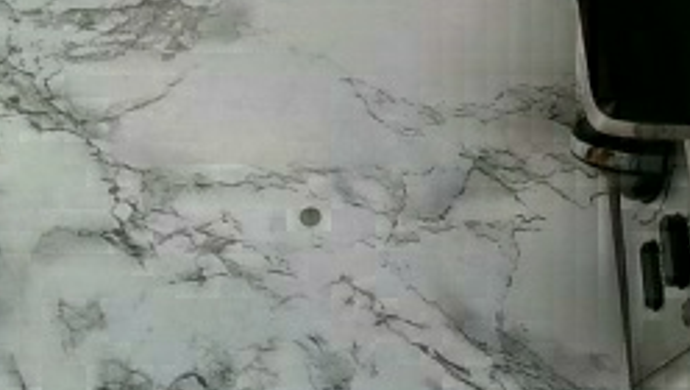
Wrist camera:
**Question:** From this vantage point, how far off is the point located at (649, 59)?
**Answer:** 16.1 cm

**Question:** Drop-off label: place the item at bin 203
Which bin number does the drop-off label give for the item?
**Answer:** The label gives bin 203.

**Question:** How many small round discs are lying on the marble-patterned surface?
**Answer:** Just one

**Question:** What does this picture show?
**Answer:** A pale marble-patterned surface with dark veins and a small round grey disc on it, with part of a black and silver device at the right edge.

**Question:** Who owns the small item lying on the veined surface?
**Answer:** Can't tell from the photo

